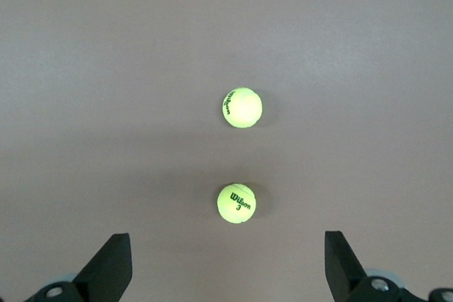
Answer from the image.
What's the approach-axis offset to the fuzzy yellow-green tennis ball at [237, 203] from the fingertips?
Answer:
15.2 in
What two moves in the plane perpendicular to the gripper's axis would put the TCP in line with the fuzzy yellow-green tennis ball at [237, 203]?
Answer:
0.3 in to the left, 5.2 in down
